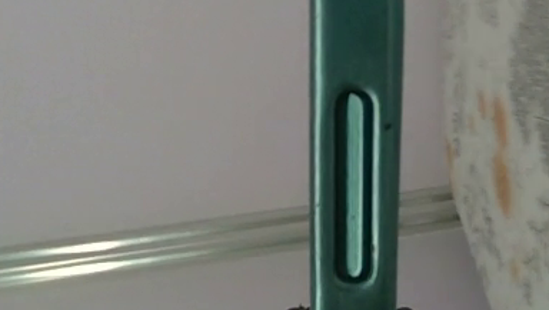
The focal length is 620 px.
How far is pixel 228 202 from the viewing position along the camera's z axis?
23.63 inches

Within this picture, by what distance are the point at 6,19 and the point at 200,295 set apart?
0.922 feet

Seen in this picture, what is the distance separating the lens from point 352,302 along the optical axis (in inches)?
2.55

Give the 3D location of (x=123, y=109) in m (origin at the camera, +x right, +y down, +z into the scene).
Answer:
(-0.124, -0.039, 0.528)

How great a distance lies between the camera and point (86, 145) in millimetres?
553

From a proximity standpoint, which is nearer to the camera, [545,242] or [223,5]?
[545,242]

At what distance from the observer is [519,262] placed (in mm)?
350

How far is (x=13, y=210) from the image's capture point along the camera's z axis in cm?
60.0

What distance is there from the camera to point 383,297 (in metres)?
0.064

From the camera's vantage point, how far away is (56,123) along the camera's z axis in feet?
1.763

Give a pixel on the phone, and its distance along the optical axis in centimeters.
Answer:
(353, 63), 6.1 centimeters

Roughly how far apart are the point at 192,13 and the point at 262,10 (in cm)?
5.3

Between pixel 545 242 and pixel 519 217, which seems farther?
pixel 519 217

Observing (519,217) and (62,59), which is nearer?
(519,217)

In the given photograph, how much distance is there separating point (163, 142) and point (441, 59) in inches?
9.76

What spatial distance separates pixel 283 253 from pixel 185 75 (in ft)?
0.643

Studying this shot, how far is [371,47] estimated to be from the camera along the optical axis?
61 millimetres

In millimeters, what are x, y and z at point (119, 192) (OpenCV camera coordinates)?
(-140, 33, 588)
